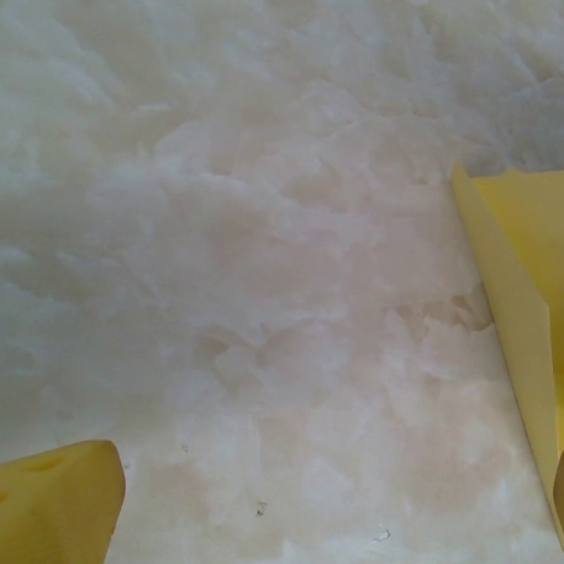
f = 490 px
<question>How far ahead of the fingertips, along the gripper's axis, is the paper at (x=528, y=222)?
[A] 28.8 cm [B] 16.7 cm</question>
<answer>[B] 16.7 cm</answer>
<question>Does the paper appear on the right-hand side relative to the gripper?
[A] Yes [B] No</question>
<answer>[A] Yes</answer>
